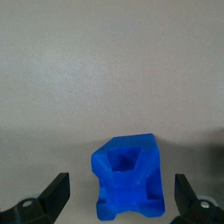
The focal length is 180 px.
Need the left-right offset of the small deep-blue plastic block @ 127,182 wrt the fingertips. Give it in m. Answer in JSON. Count right as positive.
Answer:
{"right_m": 0.005}
